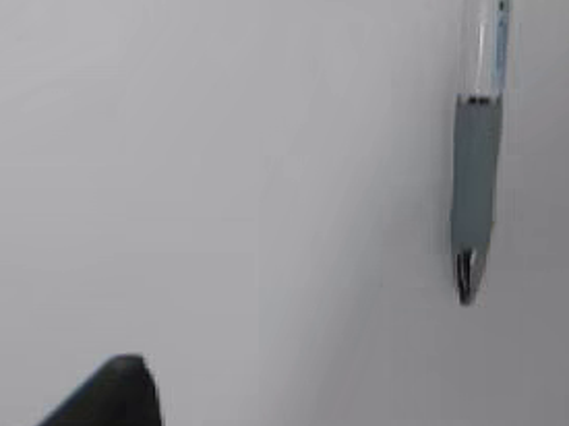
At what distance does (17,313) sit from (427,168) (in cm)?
11.3

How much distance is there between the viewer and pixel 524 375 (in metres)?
0.274

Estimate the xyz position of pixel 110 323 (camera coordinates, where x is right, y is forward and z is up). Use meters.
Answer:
(-0.045, 0.274, -0.029)

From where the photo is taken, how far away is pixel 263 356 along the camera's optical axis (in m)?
0.275

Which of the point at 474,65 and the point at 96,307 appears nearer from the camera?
the point at 474,65

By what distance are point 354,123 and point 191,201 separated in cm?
4.7

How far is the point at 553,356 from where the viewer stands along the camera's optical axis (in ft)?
0.892

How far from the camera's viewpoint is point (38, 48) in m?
0.257

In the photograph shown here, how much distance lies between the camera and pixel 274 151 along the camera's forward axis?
0.261m

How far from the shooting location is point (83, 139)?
26.2 cm

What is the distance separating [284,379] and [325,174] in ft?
0.190

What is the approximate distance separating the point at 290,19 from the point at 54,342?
0.105 m

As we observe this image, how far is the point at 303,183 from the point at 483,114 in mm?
50

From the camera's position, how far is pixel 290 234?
0.874ft

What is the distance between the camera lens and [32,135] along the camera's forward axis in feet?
0.862

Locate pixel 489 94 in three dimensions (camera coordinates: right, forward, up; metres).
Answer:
(0.050, 0.246, 0.029)

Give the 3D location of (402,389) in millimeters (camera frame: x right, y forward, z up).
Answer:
(32, 276, -48)

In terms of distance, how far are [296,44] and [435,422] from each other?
0.110 meters

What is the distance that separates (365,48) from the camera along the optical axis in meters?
0.254

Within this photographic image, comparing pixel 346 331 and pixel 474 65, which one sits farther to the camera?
pixel 346 331
